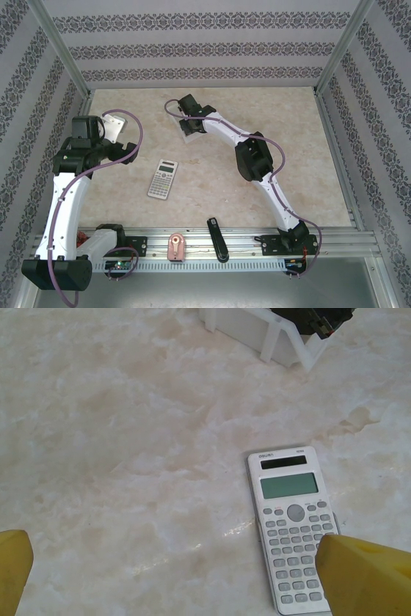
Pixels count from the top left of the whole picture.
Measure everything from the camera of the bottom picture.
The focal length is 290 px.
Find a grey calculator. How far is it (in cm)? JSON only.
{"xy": [292, 524], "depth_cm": 30.8}
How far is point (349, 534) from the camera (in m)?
0.31
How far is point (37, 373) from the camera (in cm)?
42.9
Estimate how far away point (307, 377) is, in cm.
37.3
